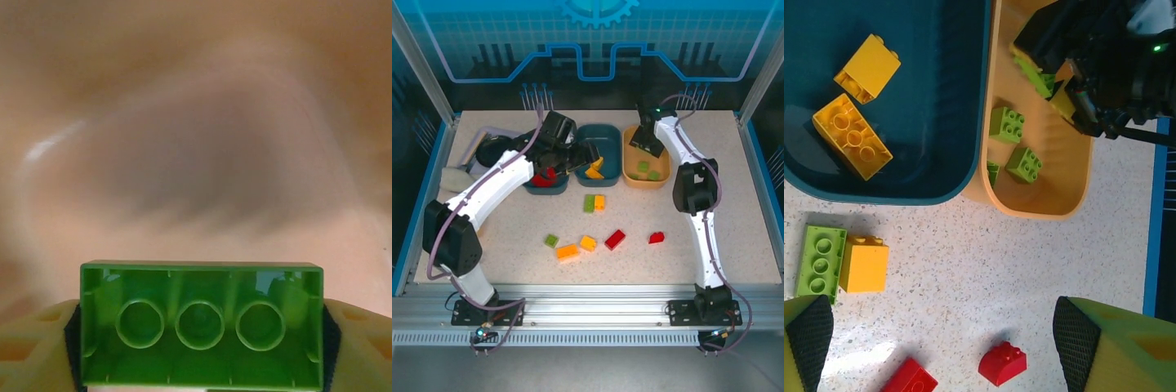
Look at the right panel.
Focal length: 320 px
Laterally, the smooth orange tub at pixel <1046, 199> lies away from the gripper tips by 12 centimeters to the right.
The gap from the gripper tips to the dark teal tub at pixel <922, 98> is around 25 centimeters.
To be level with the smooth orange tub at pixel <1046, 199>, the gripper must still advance 26 centimeters.
